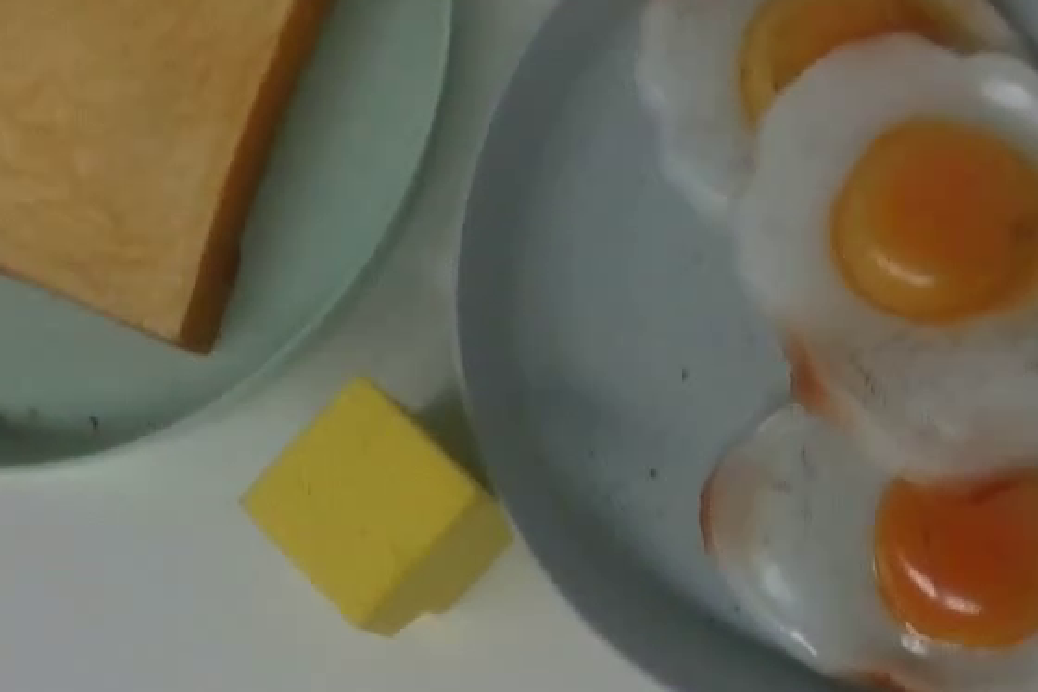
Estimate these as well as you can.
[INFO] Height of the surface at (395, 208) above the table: 1.7 cm
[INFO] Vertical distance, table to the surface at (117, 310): 1.9 cm
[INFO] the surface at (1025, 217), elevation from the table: 1.8 cm
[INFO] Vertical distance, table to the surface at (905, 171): 2.3 cm
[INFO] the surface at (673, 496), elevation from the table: 0.0 cm
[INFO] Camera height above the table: 33.0 cm
